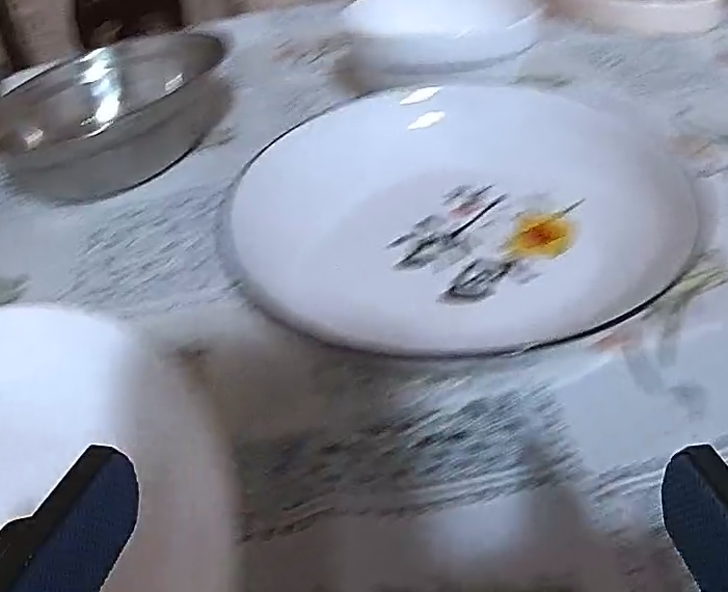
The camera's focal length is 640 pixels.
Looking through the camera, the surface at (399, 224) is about 0.262 meters away.
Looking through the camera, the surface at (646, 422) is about 0.180 meters away.
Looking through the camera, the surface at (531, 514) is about 0.165 meters away.
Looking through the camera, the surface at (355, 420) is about 0.198 meters away.
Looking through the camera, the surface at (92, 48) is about 0.753 meters away.
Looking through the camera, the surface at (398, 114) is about 0.287 meters away.
